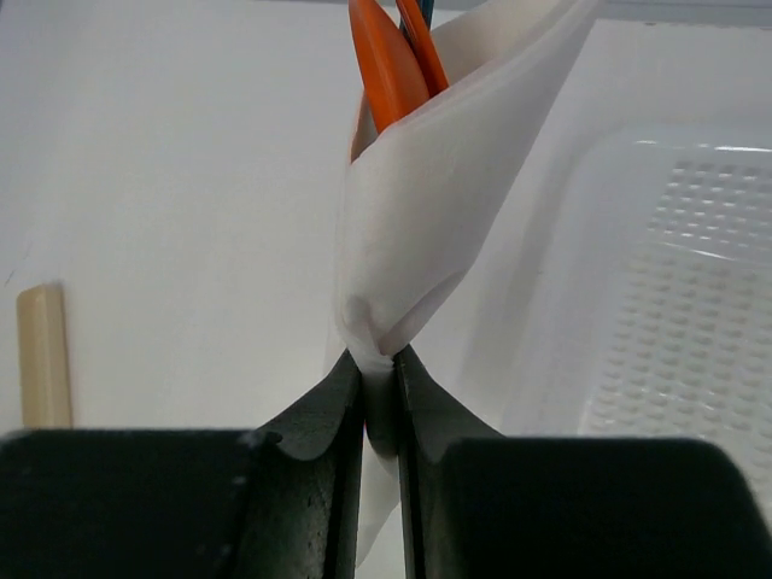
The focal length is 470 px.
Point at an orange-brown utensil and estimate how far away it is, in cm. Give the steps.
Location: (392, 77)
Edge pixels: (360, 67), (412, 51)
Apparent size = √((412 − 360)² + (67 − 51)²) = 54 px
True size ≈ 1.2 cm
Distance from the camera = focal length × true size / apparent size = 470 × 1.2 / 54 = 10.4 cm
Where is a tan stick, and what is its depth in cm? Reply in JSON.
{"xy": [44, 370], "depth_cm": 50.5}
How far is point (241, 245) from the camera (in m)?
0.460
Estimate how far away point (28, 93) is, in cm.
61.5
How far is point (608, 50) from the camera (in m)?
0.361
